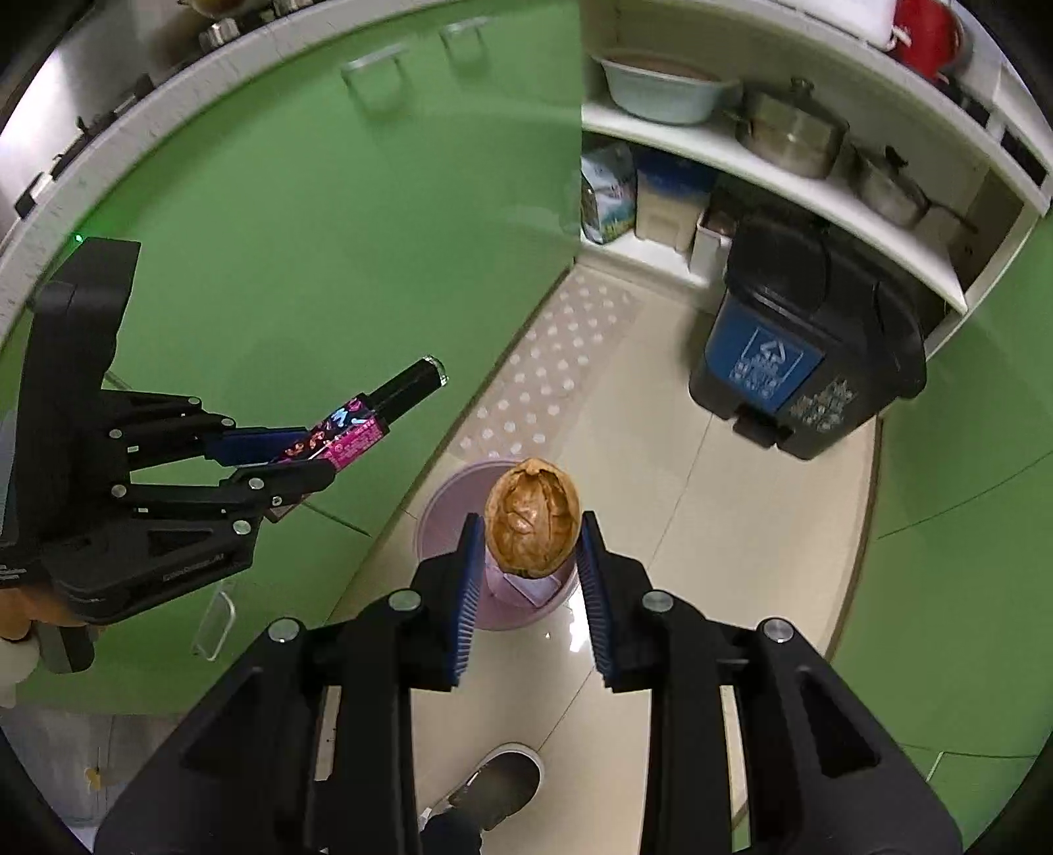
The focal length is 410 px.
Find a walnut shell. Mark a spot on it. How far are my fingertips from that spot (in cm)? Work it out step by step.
Where the fingertips would meet: at (530, 538), depth ≈ 12.9 cm
Walnut shell: at (532, 515), depth ≈ 12.0 cm
Ahead = object depth - fingertip depth = 12.0 - 12.9 = -0.9 cm
Right of the fingertips ≈ 0.0 cm
Down from the fingertips ≈ -1.0 cm
Straight-line distance = sqrt(ahead^2 + right^2 + down^2) = sqrt((-0.9)^2 + 0.0^2 + (-1.0)^2) = 1.3 cm
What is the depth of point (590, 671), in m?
0.63
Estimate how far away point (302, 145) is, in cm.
24.1
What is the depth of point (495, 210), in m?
0.56
